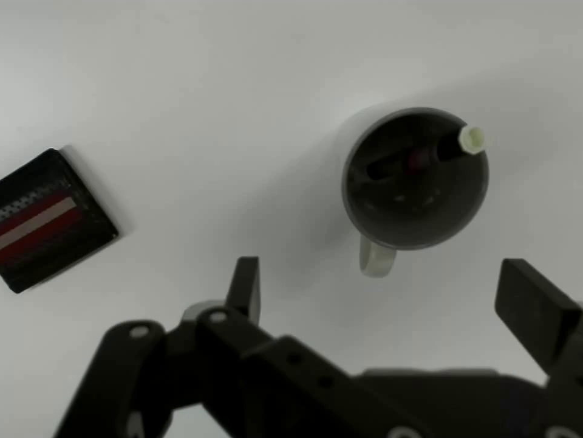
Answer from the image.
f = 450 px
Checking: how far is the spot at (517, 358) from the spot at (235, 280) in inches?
Roughly 16.1 inches
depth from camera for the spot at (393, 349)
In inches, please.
Roughly 17.3 inches
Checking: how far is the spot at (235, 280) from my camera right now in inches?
Roughly 5.5 inches
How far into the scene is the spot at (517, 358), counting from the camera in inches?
Roughly 17.5 inches
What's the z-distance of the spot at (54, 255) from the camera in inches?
Roughly 15.2 inches
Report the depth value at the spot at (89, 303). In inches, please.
Roughly 16.6 inches
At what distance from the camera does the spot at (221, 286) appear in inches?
Roughly 16.4 inches
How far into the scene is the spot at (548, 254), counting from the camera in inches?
Roughly 16.1 inches
